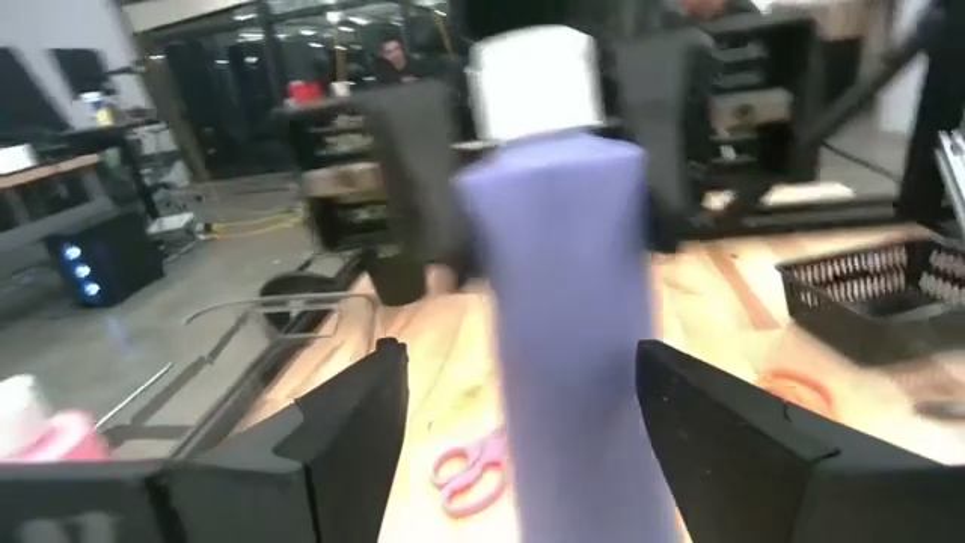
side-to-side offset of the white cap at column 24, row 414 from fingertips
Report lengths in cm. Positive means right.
-21
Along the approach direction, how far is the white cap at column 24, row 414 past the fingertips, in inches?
3
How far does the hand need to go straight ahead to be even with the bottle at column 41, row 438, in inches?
3
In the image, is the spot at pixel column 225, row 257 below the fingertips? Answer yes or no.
No
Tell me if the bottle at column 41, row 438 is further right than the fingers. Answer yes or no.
No
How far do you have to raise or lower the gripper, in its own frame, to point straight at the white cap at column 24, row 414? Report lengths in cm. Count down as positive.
7
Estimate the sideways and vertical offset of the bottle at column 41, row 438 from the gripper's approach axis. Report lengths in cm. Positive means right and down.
[-21, 9]
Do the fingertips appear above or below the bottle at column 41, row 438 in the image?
Above
